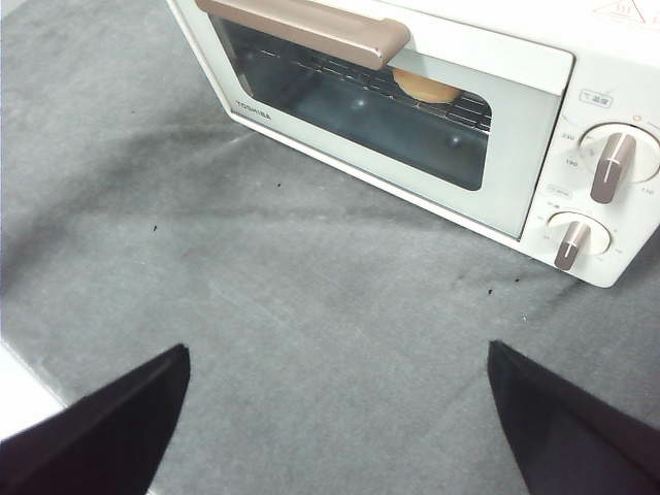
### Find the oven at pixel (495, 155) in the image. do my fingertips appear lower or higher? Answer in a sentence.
In the image, the fingertips appear lower than the oven at pixel (495, 155).

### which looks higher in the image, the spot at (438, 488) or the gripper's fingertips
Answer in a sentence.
The gripper's fingertips are higher in the image.

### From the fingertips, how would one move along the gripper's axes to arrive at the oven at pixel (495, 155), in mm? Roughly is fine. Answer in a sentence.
Go 93 mm to the right, 22 mm up and 175 mm forward.

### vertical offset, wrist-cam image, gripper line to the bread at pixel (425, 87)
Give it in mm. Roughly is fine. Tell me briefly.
Go 58 mm up.

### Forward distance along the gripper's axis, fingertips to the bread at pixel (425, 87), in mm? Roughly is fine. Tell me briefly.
Still 227 mm.

